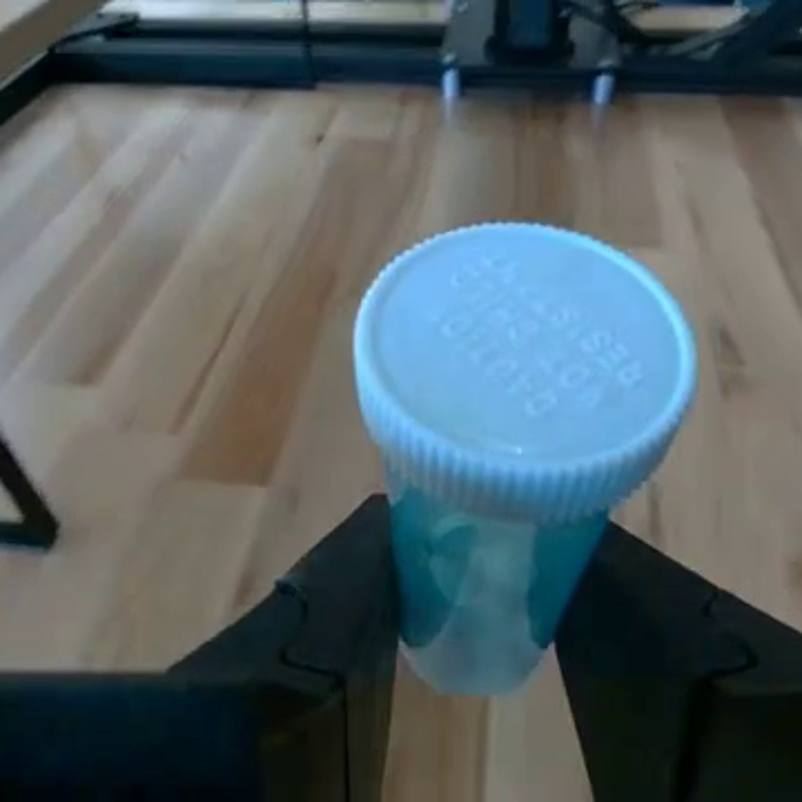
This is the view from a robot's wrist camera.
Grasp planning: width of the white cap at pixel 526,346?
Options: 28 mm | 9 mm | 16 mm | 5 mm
28 mm
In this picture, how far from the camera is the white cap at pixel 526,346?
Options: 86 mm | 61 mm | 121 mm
61 mm
